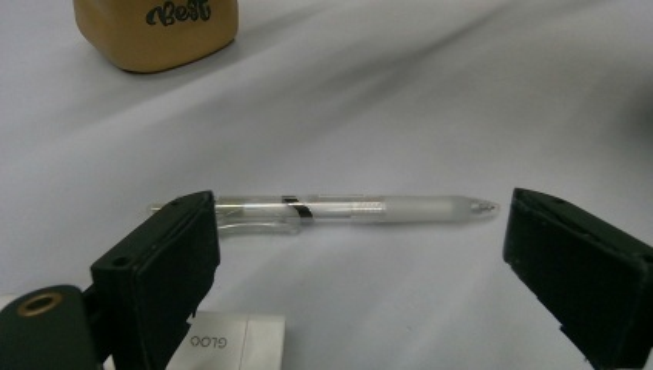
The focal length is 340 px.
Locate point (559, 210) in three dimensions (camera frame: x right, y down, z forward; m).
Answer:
(0.053, 0.006, 0.075)

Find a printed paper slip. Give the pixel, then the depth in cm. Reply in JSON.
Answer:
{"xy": [233, 344], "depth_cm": 11.0}

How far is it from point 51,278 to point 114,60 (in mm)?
116

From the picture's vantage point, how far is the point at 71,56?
0.193 meters

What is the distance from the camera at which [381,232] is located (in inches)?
5.73

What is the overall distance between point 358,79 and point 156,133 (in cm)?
11.6

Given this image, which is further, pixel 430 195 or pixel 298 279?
pixel 430 195

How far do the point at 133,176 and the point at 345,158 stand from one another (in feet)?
0.325

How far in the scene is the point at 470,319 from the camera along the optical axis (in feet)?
0.417

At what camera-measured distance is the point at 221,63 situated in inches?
7.85

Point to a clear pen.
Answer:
(347, 210)

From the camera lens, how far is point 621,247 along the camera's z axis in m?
0.061

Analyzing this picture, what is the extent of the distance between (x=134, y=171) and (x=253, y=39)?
11.7 centimetres

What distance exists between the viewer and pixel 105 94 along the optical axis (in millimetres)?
178

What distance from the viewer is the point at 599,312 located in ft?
0.209

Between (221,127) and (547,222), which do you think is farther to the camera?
(221,127)

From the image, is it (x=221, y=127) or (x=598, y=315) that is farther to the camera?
(x=221, y=127)

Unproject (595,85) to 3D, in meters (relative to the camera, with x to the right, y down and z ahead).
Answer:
(0.176, -0.066, 0.218)

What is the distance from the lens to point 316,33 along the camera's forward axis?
0.226 m
